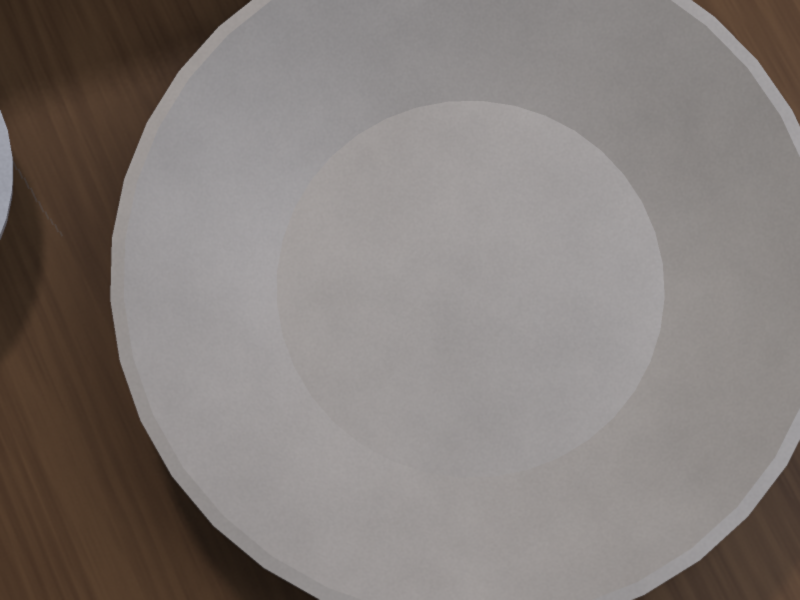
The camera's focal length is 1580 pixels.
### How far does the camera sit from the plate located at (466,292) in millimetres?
approximately 374 mm

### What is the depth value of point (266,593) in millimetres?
approximately 363 mm

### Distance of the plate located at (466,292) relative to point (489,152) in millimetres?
approximately 35 mm

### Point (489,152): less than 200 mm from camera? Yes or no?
no

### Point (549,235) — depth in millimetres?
approximately 377 mm

